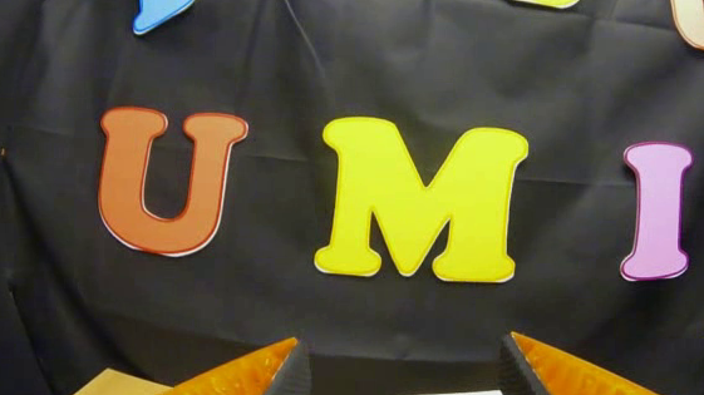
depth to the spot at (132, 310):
67.1 centimetres
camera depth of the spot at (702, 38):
52.0 centimetres
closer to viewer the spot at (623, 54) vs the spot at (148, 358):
The spot at (623, 54)
